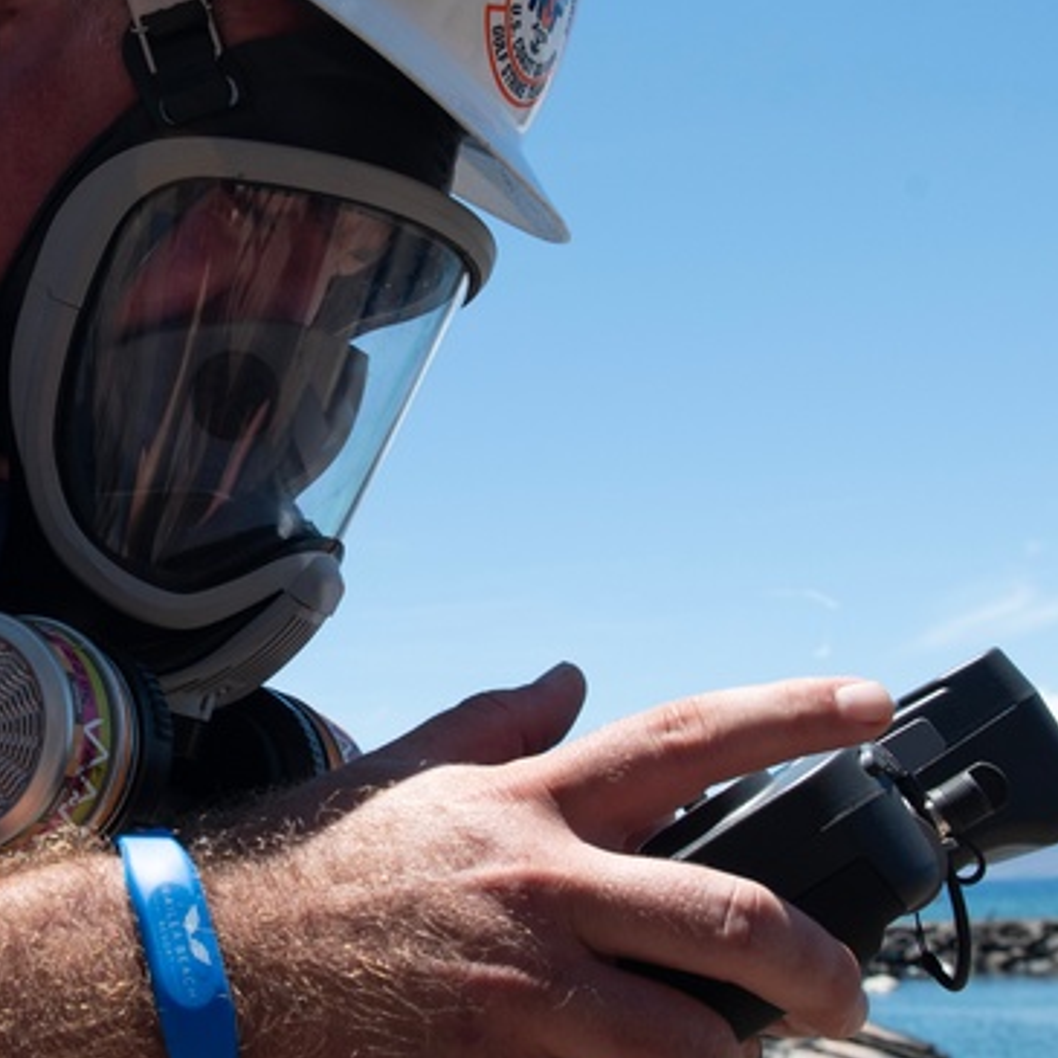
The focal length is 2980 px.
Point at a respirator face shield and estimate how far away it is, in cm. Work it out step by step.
Location: (224, 366)
Opposite edges: (102, 598), (340, 157)
Span in pixels = √((340 - 102)² + (598 - 157)²) = 501 px
Physical span ≈ 16.9 cm
Depth = focal length · physical span / span in pixels = 2980 · 16.9 / 501 = 100.5 cm
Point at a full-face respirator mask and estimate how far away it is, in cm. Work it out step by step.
Location: (166, 415)
Opposite edges: (53, 824), (288, 33)
Span in pixels = √((288 - 53)² + (824 - 33)²) = 825 px
Physical span ≈ 27.4 cm
Depth = focal length · physical span / span in pixels = 2980 · 27.4 / 825 = 99.0 cm
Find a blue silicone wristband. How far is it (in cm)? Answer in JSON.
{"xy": [186, 989], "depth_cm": 71.9}
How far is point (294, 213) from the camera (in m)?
1.01
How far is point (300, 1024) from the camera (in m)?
0.72
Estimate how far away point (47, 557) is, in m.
0.97
